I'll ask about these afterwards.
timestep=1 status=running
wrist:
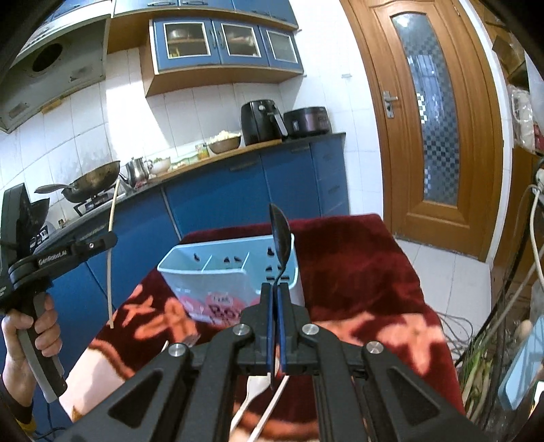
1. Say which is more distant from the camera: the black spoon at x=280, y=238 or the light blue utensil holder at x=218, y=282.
the light blue utensil holder
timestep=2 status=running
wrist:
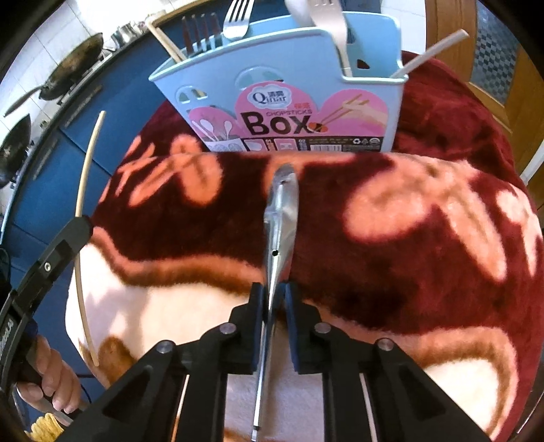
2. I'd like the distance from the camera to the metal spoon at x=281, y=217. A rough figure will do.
around 13 cm
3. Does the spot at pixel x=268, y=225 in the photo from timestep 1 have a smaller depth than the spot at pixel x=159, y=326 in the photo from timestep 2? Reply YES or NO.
NO
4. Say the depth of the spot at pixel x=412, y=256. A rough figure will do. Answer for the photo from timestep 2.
around 11 cm
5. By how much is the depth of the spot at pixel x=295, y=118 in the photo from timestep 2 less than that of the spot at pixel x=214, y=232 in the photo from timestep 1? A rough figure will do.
47 cm
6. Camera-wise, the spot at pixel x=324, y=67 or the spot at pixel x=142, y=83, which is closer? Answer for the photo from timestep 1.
the spot at pixel x=142, y=83
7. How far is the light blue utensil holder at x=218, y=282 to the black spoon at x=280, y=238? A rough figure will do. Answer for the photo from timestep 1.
around 15 cm
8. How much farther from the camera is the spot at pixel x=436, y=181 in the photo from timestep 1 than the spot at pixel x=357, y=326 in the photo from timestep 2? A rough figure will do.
88 cm
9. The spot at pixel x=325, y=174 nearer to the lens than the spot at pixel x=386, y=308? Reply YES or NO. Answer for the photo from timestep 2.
NO
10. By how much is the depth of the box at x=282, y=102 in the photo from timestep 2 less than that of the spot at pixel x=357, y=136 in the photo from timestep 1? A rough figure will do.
113 cm
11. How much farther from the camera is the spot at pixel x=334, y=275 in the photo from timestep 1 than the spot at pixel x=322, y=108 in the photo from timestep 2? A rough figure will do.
21 cm
